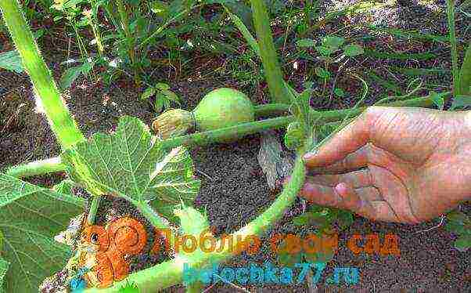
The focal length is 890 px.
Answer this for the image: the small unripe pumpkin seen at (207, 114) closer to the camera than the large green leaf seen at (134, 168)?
nope
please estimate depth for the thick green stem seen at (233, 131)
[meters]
0.715 m
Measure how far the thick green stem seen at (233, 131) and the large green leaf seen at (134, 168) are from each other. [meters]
0.160 m
